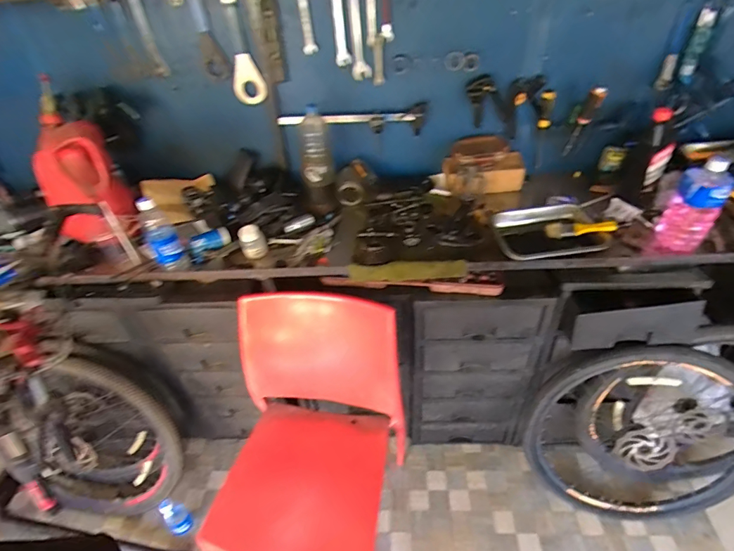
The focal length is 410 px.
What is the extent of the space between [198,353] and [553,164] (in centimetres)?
123.9

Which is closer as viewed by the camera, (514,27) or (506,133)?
(514,27)

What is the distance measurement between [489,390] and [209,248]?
3.101 ft

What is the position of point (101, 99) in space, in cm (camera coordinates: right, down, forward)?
(-69.9, -46.4, 107.7)

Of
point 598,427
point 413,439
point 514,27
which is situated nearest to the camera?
point 514,27

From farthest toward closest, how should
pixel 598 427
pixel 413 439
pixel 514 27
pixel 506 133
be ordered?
1. pixel 413 439
2. pixel 598 427
3. pixel 506 133
4. pixel 514 27

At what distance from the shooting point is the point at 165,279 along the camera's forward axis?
3.465 ft

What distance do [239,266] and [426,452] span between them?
0.99m

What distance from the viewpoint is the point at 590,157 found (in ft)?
4.01

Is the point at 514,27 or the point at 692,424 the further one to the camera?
the point at 692,424

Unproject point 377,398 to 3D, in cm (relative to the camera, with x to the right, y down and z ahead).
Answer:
(3.0, 34.2, 113.9)

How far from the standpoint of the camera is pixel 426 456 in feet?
4.96

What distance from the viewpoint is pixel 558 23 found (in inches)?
39.41

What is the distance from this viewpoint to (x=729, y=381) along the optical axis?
108.8cm

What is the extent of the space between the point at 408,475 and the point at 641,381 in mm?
819

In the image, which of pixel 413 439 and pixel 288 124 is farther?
pixel 413 439

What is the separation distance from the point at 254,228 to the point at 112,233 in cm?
33.5

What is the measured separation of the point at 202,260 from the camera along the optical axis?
42.01 inches

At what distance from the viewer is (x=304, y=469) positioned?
3.518ft

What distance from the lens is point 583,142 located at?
120.0 cm

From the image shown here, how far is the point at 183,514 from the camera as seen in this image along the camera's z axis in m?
1.35

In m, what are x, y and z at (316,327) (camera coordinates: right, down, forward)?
(-0.139, 0.141, 1.113)

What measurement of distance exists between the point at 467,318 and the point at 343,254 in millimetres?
376
